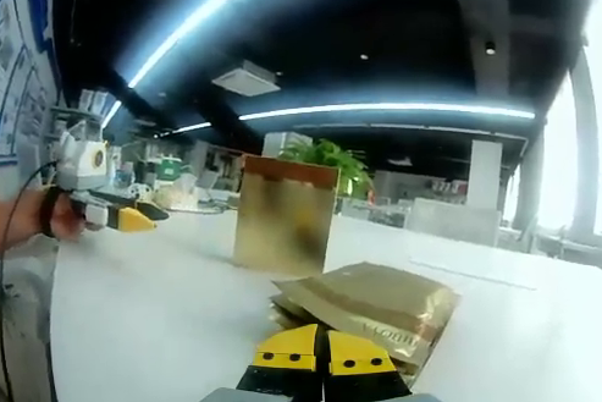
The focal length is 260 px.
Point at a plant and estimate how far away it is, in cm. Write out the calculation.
Location: (325, 153)
Edges: (294, 142), (369, 188)
Size in the image = sqrt((369 - 294)**2 + (188 - 142)**2) = 88 px
True size ~ 33.8 cm
Distance from the camera = focal length * true size / size in the image = 260 * 33.8 / 88 = 99.9 cm
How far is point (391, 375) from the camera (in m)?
0.068
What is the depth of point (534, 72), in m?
2.319
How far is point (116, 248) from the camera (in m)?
0.265
